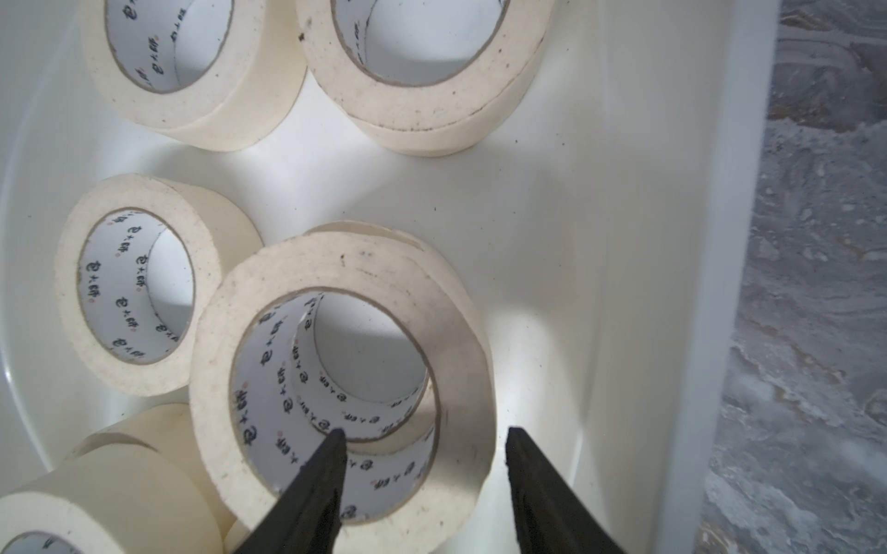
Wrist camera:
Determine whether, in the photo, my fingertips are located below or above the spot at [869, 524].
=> above
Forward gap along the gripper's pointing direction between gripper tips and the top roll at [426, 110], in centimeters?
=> 8.7
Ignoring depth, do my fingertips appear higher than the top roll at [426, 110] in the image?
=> no
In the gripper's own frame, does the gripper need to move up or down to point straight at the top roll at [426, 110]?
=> up
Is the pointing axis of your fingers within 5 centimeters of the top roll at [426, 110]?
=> no
